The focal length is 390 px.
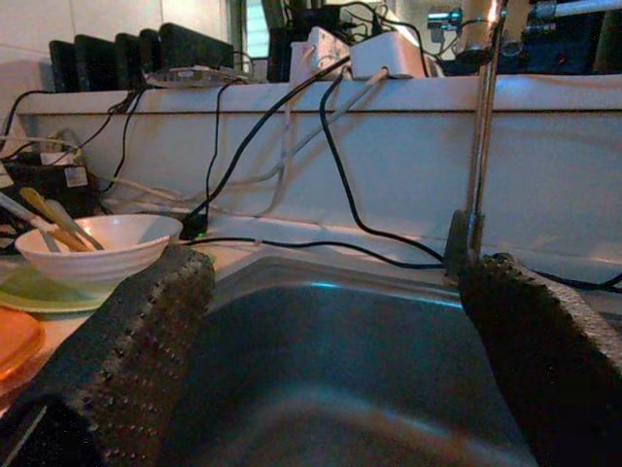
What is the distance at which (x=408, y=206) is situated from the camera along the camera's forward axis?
499mm

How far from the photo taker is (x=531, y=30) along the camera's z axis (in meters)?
0.23

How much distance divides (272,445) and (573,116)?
1.598ft

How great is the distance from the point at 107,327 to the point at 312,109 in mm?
481

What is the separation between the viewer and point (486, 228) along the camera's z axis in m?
0.48

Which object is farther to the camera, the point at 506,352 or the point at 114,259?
the point at 114,259

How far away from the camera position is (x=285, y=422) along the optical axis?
0.47m

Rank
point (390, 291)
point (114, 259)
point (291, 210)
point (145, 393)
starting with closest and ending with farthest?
point (145, 393)
point (114, 259)
point (390, 291)
point (291, 210)

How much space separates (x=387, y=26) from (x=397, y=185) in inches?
7.36

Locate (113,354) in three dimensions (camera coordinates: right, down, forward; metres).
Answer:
(-0.031, 0.020, 0.061)

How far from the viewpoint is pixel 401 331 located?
1.449ft

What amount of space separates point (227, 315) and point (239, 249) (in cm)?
16.6

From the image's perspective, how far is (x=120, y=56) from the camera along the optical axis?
2.401 feet

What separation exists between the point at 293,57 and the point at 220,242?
298 millimetres

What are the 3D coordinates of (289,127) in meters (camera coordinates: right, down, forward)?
(-0.027, -0.137, 0.538)

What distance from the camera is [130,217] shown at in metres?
0.50

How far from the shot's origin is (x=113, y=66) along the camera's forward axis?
782 millimetres

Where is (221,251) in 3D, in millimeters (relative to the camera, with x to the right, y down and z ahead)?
(-127, 34, 567)

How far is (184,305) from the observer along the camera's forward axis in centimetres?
8.2

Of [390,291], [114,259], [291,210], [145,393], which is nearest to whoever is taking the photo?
[145,393]

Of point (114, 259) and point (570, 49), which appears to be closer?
point (114, 259)

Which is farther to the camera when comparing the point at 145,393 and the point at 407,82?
the point at 407,82
